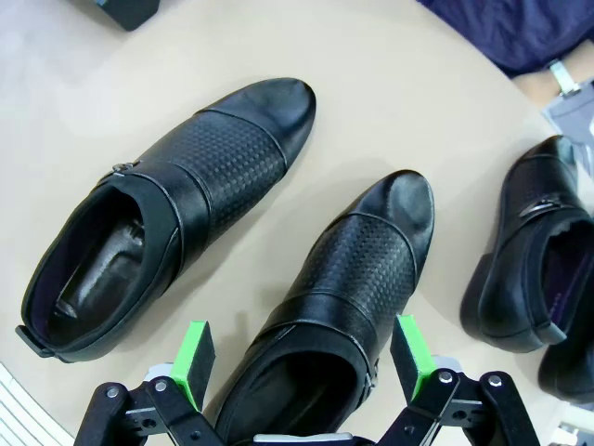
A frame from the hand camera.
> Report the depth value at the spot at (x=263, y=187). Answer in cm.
23.5
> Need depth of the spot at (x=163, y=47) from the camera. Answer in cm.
27.5
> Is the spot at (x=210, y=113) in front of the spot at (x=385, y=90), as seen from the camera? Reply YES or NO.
YES.
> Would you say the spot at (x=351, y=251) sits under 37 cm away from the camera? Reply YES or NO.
YES.
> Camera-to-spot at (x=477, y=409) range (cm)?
8.3
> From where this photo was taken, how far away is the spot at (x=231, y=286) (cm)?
25.5
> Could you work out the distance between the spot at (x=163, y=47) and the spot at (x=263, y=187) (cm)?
18.2
